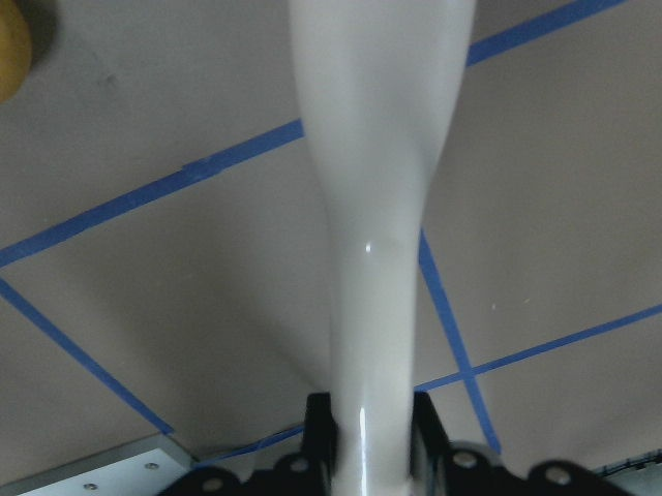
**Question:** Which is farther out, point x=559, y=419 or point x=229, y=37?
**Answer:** Point x=559, y=419.

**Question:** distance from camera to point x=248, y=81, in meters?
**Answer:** 0.229 metres.

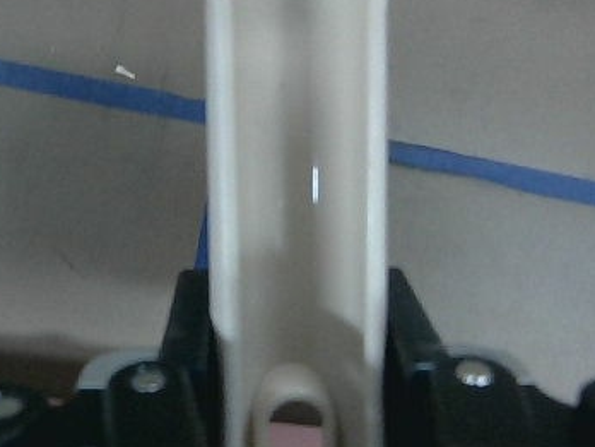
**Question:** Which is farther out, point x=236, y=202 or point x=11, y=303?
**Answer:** Point x=11, y=303.

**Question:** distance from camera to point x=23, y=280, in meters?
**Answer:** 0.300 metres.

